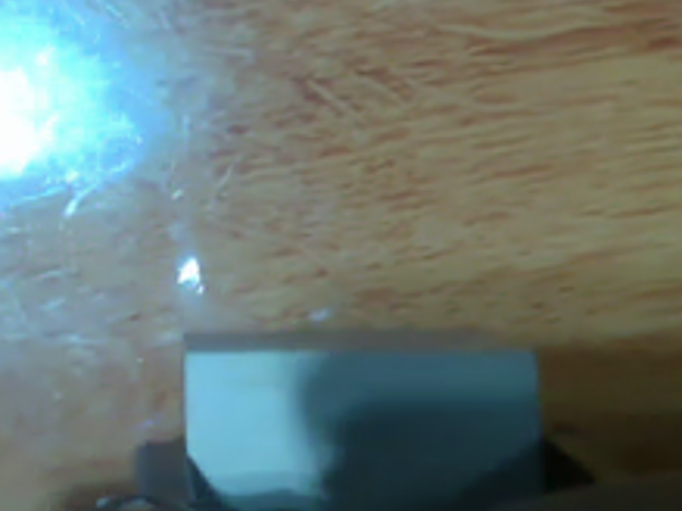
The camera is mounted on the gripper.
Query: Say the depth of the spot at pixel x=247, y=328. I need it in millimetres.
Result: 253 millimetres.
Query: Kindly provide the distance between the spot at pixel x=266, y=179 and the spot at pixel x=20, y=297. I need it in millimetres.
Result: 49 millimetres.
Query: The spot at pixel x=643, y=459 to the spot at pixel x=493, y=247, how far (millimetres)?
Result: 44 millimetres.
